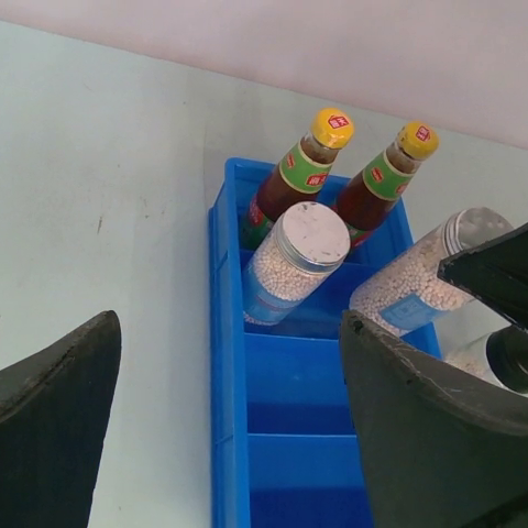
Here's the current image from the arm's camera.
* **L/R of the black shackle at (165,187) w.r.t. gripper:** no black shackle in this image
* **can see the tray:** 1
